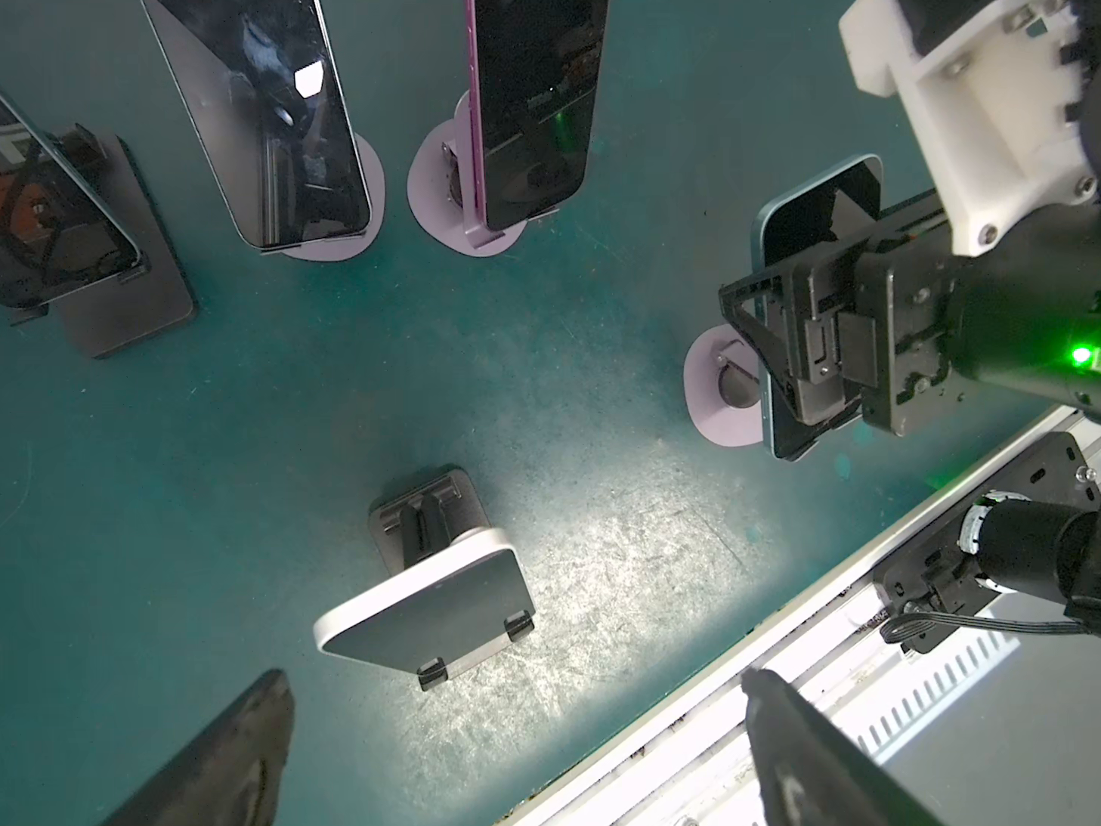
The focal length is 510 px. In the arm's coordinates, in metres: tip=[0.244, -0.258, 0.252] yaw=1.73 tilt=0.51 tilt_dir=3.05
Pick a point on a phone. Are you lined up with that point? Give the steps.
Phone: pixel (533, 21)
Where the gripper would land: (477, 578)
Error right in the image ≈ 0.027 m
Error up in the image ≈ 0.209 m
Image right, in the arm's axes = (cos(yaw), sin(yaw)) = (cos(1.73), sin(1.73)) = (-0.159, 0.987)
Image up, in the arm's axes = (-sin(yaw), cos(yaw)) = (-0.987, -0.159)
Move = error right × image right + error up × image up = 0.027 × (-0.159, 0.987) + 0.209 × (-0.987, -0.159) = (-0.211, -0.007) m
Target = tip + move = (0.244, -0.258) + (-0.211, -0.007) = (0.033, -0.265) m
Distance to move = √((-0.211)² + (-0.007)²) = 0.211 m
Lined up (within 0.02 m)? 0.211 ≥ 0.02, so no
